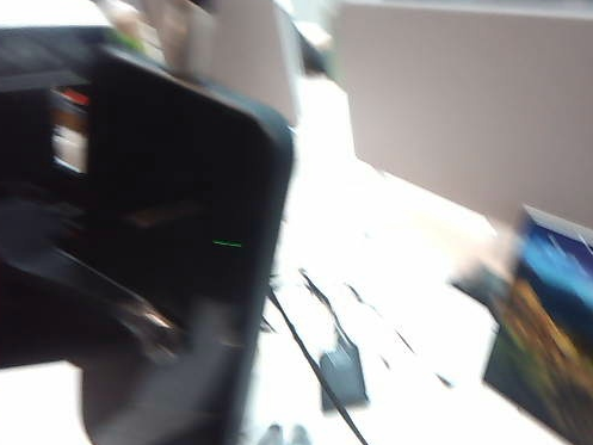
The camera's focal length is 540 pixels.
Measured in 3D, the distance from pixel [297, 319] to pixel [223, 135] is 60.2 centimeters.
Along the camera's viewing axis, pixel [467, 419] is 53.0 centimeters out.
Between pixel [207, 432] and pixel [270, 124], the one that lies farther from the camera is pixel [207, 432].
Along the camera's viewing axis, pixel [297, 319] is 73.1 centimeters out.
